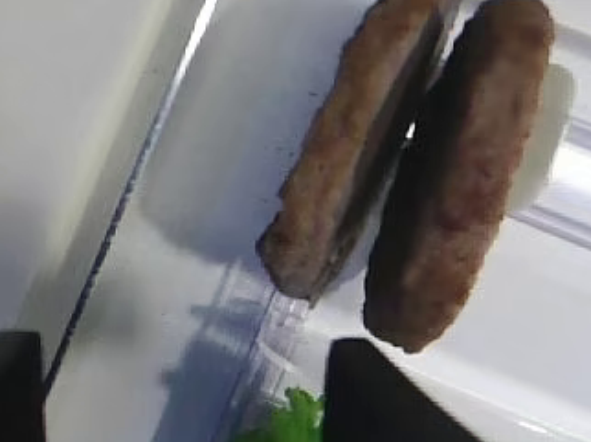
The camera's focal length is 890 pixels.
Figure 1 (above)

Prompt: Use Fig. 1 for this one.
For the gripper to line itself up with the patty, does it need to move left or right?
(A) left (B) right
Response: B

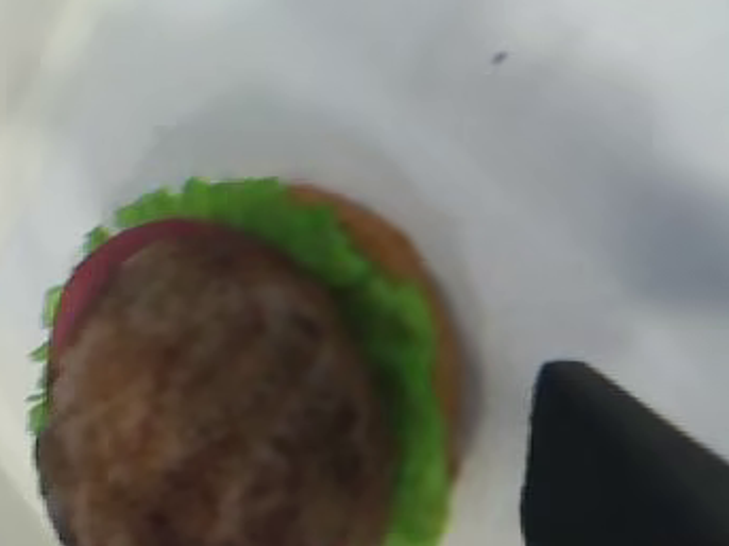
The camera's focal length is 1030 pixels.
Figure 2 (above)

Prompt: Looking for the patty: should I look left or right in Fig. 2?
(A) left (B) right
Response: A

